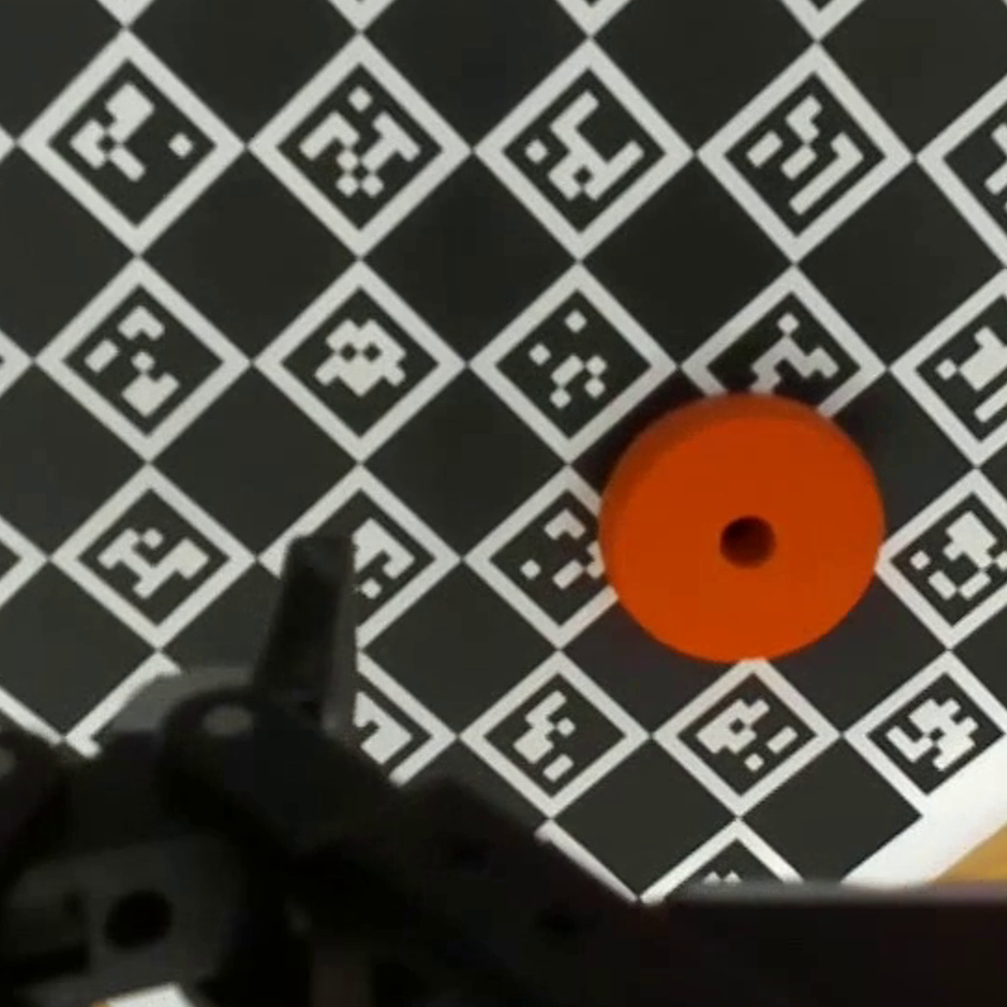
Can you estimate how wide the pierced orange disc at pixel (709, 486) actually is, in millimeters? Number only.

37

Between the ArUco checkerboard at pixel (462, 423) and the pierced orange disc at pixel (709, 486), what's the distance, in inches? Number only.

1.3

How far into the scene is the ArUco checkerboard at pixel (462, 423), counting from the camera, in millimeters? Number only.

183

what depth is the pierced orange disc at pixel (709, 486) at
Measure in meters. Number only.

0.175

